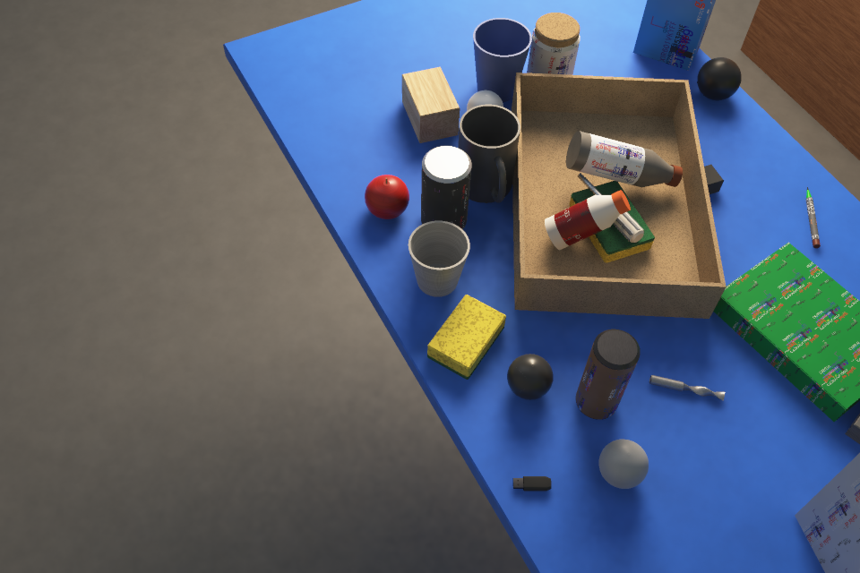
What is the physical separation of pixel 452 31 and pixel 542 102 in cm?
23.5

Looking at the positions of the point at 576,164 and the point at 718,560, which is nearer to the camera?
the point at 718,560

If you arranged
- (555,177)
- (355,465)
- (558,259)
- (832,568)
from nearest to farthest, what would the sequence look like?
1. (832,568)
2. (558,259)
3. (555,177)
4. (355,465)

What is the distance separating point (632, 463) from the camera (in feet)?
3.24

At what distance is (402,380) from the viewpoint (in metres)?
2.06

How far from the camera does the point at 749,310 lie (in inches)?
44.59

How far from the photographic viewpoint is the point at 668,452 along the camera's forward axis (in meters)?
1.05

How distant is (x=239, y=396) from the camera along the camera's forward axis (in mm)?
2025

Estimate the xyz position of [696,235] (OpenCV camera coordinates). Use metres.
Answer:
(0.373, -0.071, 1.221)

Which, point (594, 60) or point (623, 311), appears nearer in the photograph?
point (623, 311)

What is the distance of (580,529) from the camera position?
3.278 ft

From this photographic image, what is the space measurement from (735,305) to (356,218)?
53.0 cm

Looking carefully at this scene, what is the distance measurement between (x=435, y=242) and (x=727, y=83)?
0.55m

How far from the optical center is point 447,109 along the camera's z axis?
1.30m

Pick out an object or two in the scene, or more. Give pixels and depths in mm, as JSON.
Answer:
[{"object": "ball", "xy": [718, 79], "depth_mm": 1352}, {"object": "USB stick", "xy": [533, 483], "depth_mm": 1019}]

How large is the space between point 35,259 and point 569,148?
1.56 meters

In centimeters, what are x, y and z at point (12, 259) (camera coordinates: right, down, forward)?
(-106.8, -7.0, 223.2)

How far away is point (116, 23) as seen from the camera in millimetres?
2757
